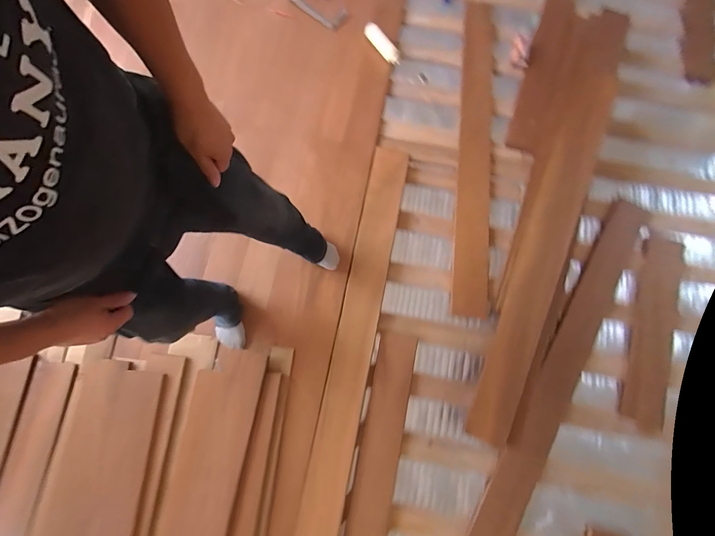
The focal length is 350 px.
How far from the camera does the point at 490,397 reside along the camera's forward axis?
1.465 metres

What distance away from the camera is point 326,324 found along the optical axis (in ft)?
4.600

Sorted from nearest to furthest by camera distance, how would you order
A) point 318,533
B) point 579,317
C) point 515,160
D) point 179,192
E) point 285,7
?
point 179,192 < point 318,533 < point 579,317 < point 515,160 < point 285,7

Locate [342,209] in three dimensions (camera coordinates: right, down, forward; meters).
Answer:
(-0.065, -0.254, 1.521)

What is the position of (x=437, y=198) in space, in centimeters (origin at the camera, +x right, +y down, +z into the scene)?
(35.7, -31.2, 156.5)

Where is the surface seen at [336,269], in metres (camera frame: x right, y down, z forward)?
(-0.085, 0.007, 1.420)

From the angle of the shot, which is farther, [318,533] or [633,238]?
[633,238]

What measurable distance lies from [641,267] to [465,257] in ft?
2.390

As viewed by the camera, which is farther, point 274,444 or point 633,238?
point 633,238

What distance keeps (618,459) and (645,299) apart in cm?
63.3

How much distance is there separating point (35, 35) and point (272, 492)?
4.797ft

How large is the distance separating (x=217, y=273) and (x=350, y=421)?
74.9cm

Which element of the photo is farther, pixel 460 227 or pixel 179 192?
pixel 460 227

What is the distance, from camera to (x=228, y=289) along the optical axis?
1310mm

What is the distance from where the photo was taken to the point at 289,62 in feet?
5.876

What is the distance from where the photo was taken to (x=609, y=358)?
1366 millimetres

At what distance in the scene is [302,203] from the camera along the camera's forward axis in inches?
60.98

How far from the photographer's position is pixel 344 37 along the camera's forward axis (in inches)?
67.89

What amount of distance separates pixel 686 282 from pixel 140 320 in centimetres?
195.0

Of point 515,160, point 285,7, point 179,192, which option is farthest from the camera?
point 285,7

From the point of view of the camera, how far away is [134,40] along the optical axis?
1.425 ft

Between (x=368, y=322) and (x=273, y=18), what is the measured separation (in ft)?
5.292

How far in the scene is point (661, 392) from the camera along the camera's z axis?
1.284m
